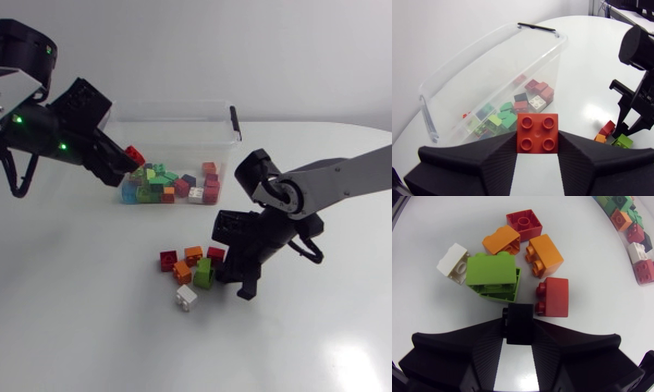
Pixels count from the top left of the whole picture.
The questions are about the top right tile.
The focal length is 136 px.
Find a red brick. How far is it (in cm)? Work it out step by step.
Position in the image: (537, 131)
Endpoints: (537, 113), (537, 153)
Size in the image = 153 - 113 = 40 px
Real size ~ 2.9 cm
Depth = focal length * real size / size in the image = 136 * 2.9 / 40 = 9.9 cm
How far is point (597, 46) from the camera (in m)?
0.507
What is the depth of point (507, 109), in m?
0.215
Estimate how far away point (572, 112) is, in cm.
33.4
